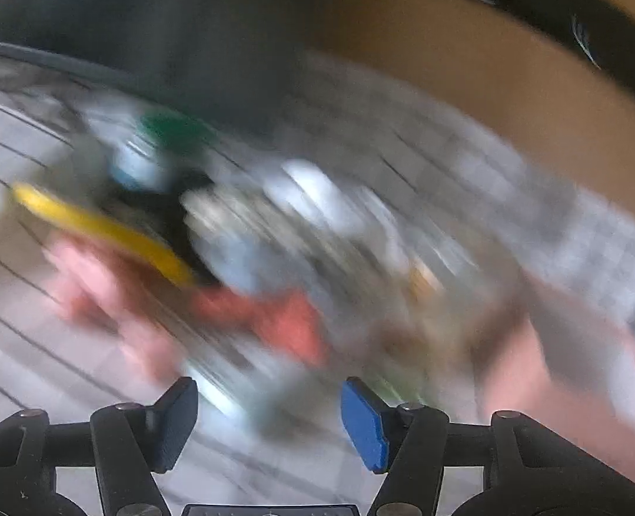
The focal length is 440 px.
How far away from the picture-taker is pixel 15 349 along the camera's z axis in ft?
0.649

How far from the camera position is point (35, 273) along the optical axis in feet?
0.827

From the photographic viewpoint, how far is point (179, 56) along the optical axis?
373 mm

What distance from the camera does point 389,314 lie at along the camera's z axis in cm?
31.5

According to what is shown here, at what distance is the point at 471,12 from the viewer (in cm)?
42.7

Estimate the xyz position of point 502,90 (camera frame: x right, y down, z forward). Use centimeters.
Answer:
(21.6, -19.2, 45.2)

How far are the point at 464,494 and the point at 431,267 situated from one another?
0.156 m

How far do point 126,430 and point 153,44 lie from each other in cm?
39.8

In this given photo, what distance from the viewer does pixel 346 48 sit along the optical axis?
465 millimetres

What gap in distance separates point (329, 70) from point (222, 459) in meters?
0.399

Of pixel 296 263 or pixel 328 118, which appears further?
pixel 328 118

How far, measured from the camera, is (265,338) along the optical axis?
263mm

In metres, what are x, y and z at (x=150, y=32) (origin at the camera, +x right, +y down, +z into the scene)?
(-0.156, -0.223, 0.369)

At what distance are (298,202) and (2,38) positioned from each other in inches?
17.22

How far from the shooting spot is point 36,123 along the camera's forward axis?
335 millimetres

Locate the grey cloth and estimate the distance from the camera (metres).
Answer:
(268, 245), 0.258 metres

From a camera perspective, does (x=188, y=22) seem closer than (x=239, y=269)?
No

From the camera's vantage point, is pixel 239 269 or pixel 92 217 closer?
pixel 92 217
